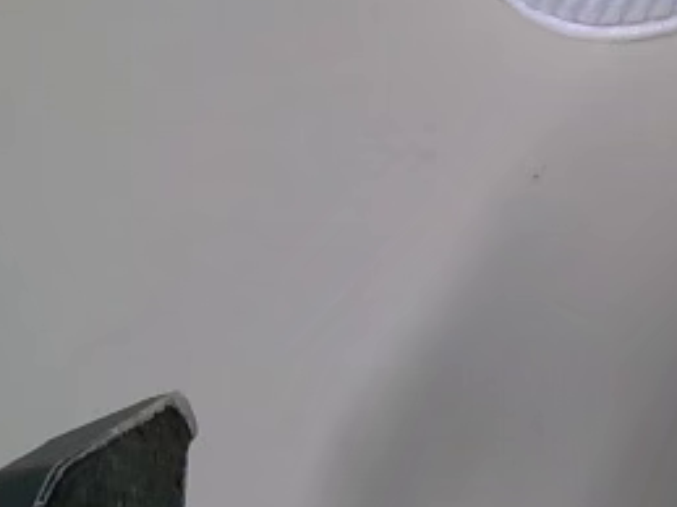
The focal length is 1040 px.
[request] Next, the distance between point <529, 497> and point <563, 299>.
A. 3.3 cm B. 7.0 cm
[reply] A.
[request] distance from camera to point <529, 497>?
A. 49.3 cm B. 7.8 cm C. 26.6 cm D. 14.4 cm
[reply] D.
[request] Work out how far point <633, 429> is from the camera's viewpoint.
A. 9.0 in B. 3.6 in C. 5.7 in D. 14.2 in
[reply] C.
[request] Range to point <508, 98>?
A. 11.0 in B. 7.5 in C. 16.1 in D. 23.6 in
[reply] B.
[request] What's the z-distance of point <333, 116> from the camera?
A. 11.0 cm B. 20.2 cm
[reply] B.
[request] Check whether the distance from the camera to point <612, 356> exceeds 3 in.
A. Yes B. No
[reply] A.
